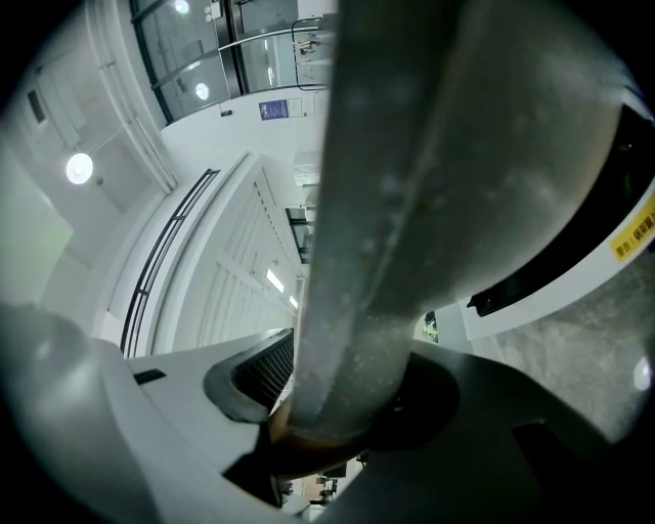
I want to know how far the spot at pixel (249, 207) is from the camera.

About 2706 mm from the camera.

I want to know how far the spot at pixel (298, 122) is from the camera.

About 1844 mm from the camera.

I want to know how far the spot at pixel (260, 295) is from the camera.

About 3205 mm from the camera.

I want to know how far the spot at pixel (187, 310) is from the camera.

About 1219 mm from the camera.

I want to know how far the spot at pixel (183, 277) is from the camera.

About 1233 mm from the camera.

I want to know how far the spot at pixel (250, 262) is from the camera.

About 2922 mm from the camera.

